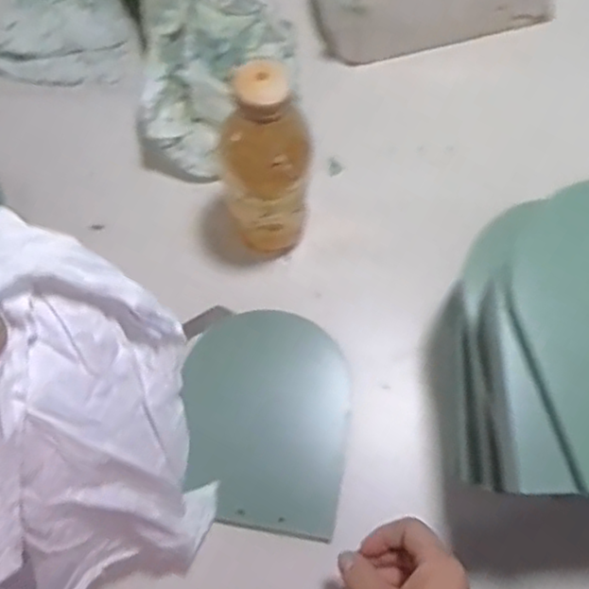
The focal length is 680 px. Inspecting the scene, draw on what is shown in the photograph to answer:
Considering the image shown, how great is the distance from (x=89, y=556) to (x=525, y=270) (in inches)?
13.26

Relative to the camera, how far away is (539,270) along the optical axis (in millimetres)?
398

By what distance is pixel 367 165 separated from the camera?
0.65 meters

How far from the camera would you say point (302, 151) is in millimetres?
486

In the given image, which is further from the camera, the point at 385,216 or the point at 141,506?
the point at 385,216

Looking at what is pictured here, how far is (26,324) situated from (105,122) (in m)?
0.37

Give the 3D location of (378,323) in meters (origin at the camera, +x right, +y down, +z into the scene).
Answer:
(0.074, 0.026, 0.597)

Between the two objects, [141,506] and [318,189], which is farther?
[318,189]

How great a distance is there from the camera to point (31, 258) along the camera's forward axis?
0.34 meters

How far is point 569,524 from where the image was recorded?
555 millimetres

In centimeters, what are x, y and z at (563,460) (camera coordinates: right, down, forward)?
(14.9, 9.2, 37.3)

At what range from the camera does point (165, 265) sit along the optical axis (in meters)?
0.61

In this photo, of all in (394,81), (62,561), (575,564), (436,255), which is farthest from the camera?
(394,81)

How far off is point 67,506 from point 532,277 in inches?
11.93

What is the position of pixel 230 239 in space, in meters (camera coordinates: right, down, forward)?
(-0.057, -0.049, 0.604)

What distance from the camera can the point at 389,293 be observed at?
60.8cm

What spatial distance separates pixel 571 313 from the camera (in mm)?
389

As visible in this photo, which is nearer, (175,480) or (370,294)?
(175,480)

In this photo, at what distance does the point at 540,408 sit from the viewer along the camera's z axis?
38.5 cm

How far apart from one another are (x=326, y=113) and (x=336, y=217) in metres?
0.11

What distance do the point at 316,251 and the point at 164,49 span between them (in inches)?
9.29

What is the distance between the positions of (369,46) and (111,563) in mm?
492

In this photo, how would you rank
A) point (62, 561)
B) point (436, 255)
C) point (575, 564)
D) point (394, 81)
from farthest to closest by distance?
point (394, 81) > point (436, 255) > point (575, 564) > point (62, 561)
